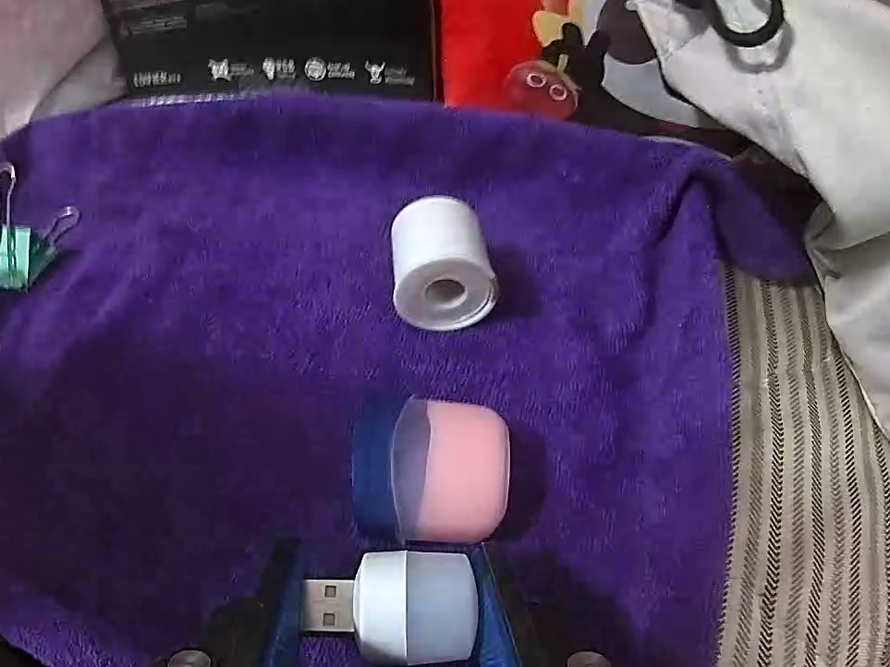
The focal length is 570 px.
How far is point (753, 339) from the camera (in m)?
0.165
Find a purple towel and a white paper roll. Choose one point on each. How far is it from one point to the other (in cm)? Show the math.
Purple towel: pixel (149, 415), depth ≈ 16.1 cm
White paper roll: pixel (442, 269), depth ≈ 15.0 cm
Gap in the image plane ≈ 9.5 cm
Depth gap = 16.1 - 15.0 = 1.1 cm
Total distance = √(gap in the image plane² + depth gap²) = √(9.5² + 1.1²) = 9.6 cm
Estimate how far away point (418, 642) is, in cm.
9.6
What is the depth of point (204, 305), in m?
0.183
